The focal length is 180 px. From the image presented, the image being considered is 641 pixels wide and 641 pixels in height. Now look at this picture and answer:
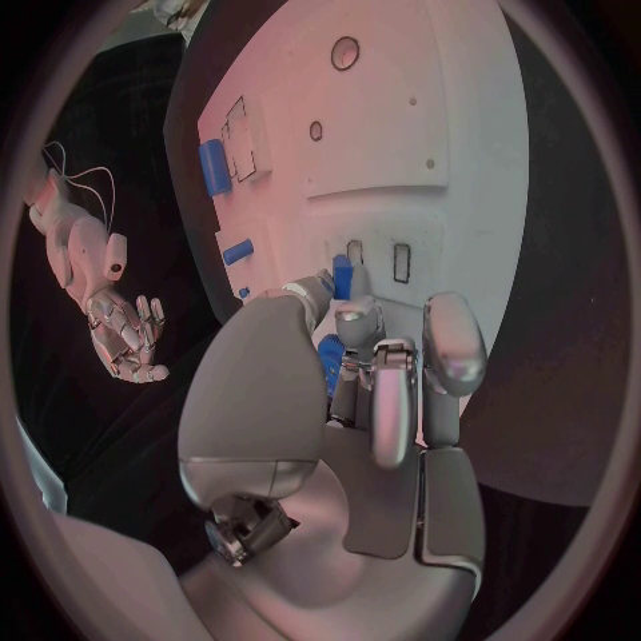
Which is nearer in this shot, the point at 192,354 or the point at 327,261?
the point at 327,261

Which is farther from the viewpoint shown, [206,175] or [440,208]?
[206,175]

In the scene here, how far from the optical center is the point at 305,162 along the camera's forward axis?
125 millimetres

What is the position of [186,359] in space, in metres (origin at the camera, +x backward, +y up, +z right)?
(-0.824, -0.173, -0.752)

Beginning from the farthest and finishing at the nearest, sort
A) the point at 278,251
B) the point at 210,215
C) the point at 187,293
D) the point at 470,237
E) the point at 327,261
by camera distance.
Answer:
1. the point at 187,293
2. the point at 210,215
3. the point at 278,251
4. the point at 327,261
5. the point at 470,237

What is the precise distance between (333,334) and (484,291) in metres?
0.147

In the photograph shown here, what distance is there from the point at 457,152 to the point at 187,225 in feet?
1.568

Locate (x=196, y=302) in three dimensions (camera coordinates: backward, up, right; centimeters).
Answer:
(-85.8, 7.8, -69.4)

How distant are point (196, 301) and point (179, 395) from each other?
414mm

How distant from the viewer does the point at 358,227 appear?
0.126 meters

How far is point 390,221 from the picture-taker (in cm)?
11.0

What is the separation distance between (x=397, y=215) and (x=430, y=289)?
4.6cm

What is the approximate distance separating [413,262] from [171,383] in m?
1.044

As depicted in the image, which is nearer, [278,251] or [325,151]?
[325,151]

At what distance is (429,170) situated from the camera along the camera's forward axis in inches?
3.19

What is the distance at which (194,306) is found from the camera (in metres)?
0.849

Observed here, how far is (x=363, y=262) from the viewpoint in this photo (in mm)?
134

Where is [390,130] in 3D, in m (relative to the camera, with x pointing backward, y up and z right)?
(-0.083, 0.091, 0.040)

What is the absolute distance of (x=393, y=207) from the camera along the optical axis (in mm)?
108

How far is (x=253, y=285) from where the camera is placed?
0.764ft

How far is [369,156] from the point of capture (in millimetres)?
98

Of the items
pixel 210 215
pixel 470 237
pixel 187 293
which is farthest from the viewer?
pixel 187 293
